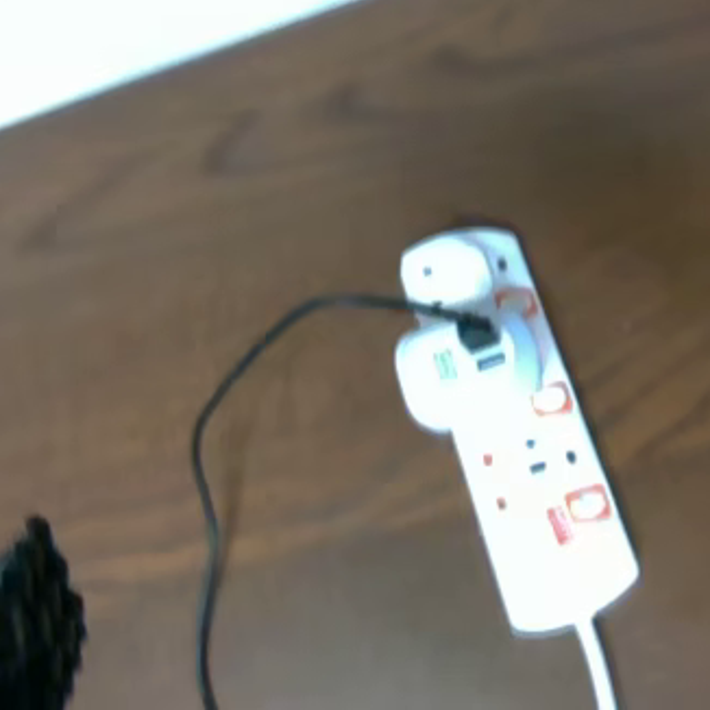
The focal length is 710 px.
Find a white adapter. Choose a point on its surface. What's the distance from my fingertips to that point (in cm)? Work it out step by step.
Where the fingertips would meet: at (397, 574), depth: about 9.5 cm
White adapter: at (484, 384), depth: about 33.4 cm
Ahead = object depth - fingertip depth = 33.4 - 9.5 = 23.9 cm
Right of the fingertips: about 4.1 cm
Down from the fingertips: about -0.2 cm
Total distance = sqrt(ahead^2 + right^2 + down^2) = sqrt(23.9^2 + 4.1^2 + (-0.2)^2) = 24.2 cm
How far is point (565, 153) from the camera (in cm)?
42.7
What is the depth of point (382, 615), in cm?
36.5
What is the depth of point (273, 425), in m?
0.409
